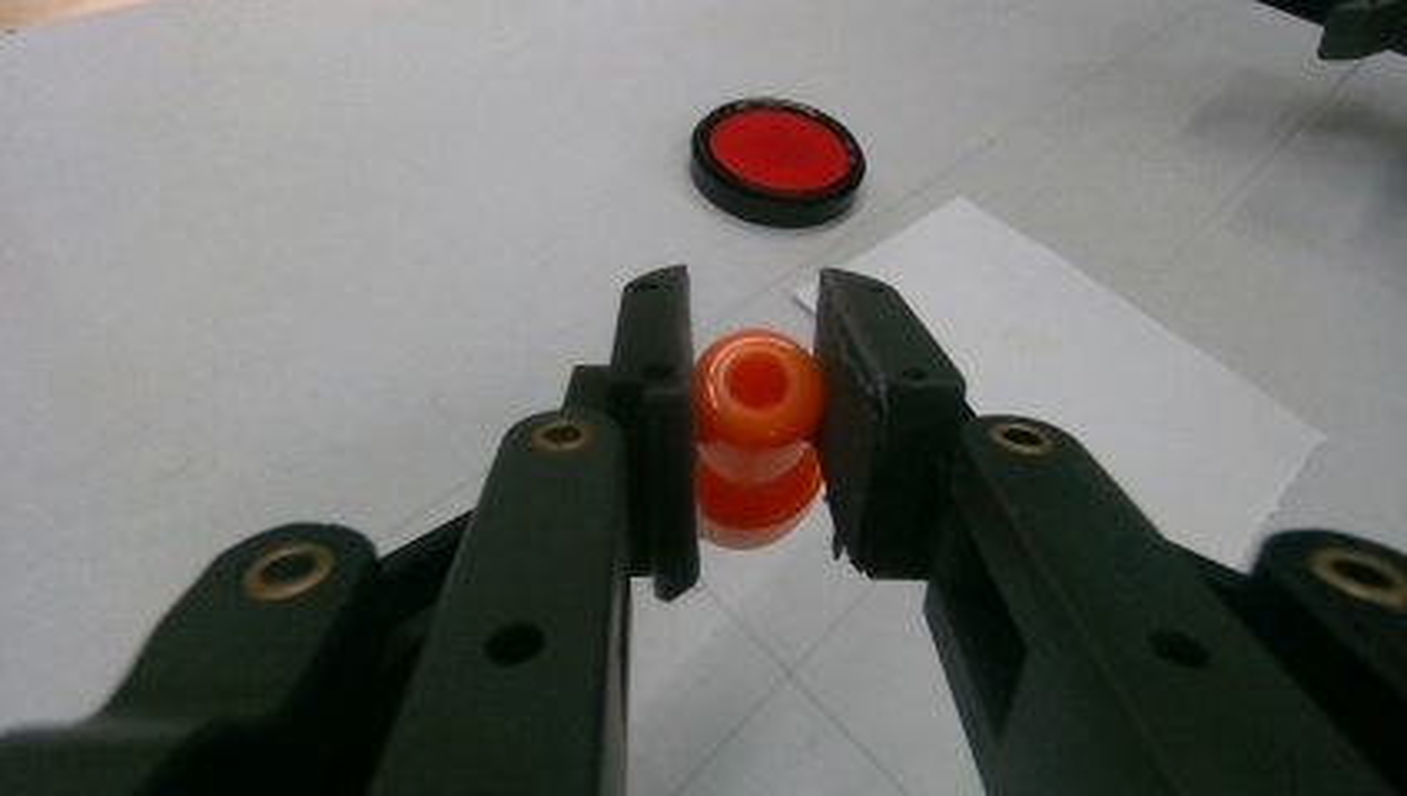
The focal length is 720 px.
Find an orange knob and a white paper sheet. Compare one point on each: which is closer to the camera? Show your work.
Orange knob: at (758, 389), depth ≈ 10.8 cm
White paper sheet: at (1066, 359), depth ≈ 24.5 cm
Depths: 10.8 < 24.5
Closer: orange knob
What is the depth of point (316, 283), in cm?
22.5
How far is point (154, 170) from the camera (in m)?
0.248
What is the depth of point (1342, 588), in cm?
6.0
